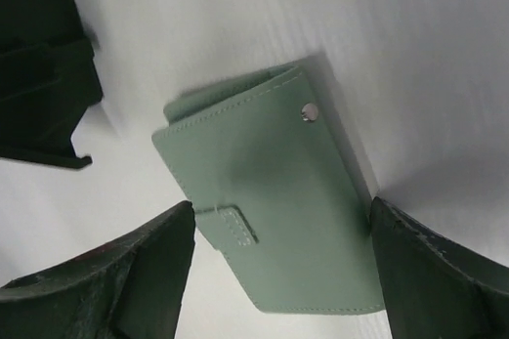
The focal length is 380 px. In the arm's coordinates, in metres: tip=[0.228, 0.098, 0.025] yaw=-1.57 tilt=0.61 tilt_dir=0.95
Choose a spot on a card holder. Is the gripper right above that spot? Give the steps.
Card holder: at (262, 174)
Where the gripper would land: (288, 203)
Offset right in the image ≈ -0.011 m
Offset up in the image ≈ 0.010 m
Image right, in the arm's axes = (cos(yaw), sin(yaw)) = (cos(-1.57), sin(-1.57)) = (0.001, -1.000)
Image up, in the arm's axes = (-sin(yaw), cos(yaw)) = (1.000, 0.001)
Move = offset right × image right + offset up × image up = -0.011 × (0.001, -1.000) + 0.010 × (1.000, 0.001) = (0.010, 0.011) m
Target = tip + move = (0.228, 0.098) + (0.010, 0.011) = (0.238, 0.109) m
Distance to move = √(0.010² + 0.011²) = 0.015 m
Lined up (within 0.02 m)? 0.015 < 0.02, so yes
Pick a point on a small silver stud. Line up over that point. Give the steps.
Small silver stud: at (310, 112)
Where the gripper would land: (288, 203)
Offset right in the image ≈ 0.006 m
Offset up in the image ≈ 0.038 m
Image right, in the arm's axes = (cos(yaw), sin(yaw)) = (cos(-1.57), sin(-1.57)) = (0.001, -1.000)
Image up, in the arm's axes = (-sin(yaw), cos(yaw)) = (1.000, 0.001)
Move = offset right × image right + offset up × image up = 0.006 × (0.001, -1.000) + 0.038 × (1.000, 0.001) = (0.038, -0.006) m
Target = tip + move = (0.228, 0.098) + (0.038, -0.006) = (0.266, 0.092) m
Distance to move = √(0.038² + (-0.006)²) = 0.038 m
Already lined up (within 0.02 m)? 0.038 ≥ 0.02, so no
